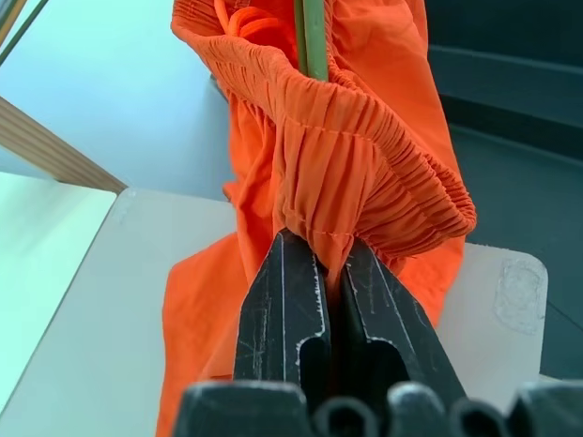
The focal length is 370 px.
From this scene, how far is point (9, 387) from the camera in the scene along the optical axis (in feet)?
1.203

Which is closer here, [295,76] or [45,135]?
[295,76]

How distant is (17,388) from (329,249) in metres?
0.438

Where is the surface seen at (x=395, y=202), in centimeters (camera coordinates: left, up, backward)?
(-2.3, 0.4, -8.2)

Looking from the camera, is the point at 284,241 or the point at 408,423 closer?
the point at 408,423

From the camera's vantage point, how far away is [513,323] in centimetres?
24.8

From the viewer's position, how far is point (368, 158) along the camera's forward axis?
68 mm

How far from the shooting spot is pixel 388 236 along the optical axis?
92 mm

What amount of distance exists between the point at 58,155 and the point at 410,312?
54.5 cm

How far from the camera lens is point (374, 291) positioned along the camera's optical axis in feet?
0.214

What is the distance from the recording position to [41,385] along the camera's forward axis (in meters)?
0.355

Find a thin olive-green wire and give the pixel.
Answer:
(311, 34)

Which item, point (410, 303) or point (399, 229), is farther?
point (399, 229)

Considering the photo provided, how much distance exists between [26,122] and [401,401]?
0.528 metres

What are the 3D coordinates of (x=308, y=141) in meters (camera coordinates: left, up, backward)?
(-0.003, 0.014, -0.067)

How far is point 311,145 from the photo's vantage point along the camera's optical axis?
2.65 inches

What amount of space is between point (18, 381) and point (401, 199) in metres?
0.447

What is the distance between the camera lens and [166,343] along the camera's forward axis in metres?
0.278
